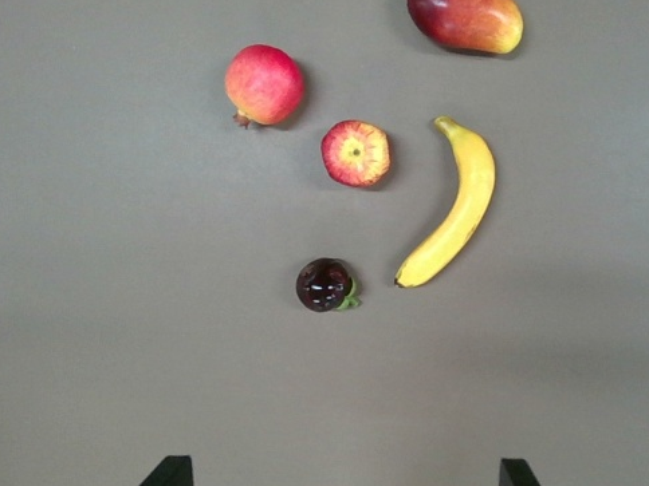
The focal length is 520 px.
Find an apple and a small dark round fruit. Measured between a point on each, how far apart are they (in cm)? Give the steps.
Apple: at (354, 146), depth ≈ 52.5 cm
Small dark round fruit: at (325, 283), depth ≈ 56.5 cm
Offset in the image plane ≈ 14.2 cm
Depth offset = 56.5 - 52.5 = 4.0 cm
Total distance = √(offset in the image plane² + depth offset²) = √(14.2² + 4.0²) = 14.8 cm
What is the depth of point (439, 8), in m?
0.51
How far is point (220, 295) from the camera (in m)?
0.63
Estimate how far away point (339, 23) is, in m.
0.56
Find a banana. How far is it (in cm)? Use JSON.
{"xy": [432, 256], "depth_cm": 56.4}
